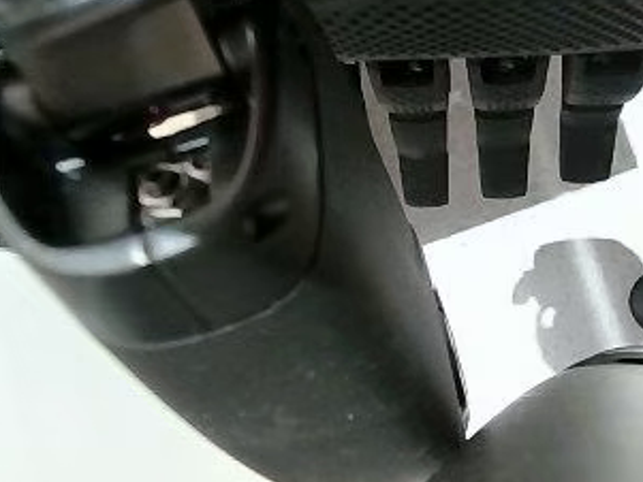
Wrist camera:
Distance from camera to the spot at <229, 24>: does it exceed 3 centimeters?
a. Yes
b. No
a. Yes
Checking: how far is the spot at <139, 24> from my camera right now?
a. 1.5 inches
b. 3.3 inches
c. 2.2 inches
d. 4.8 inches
c. 2.2 inches
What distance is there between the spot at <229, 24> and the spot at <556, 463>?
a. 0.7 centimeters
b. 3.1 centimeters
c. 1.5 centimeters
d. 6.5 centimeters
d. 6.5 centimeters
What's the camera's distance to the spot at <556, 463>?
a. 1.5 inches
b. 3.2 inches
b. 3.2 inches
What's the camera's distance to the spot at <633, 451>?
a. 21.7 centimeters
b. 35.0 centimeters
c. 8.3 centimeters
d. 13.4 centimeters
c. 8.3 centimeters
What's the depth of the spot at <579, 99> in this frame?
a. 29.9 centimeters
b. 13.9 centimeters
b. 13.9 centimeters
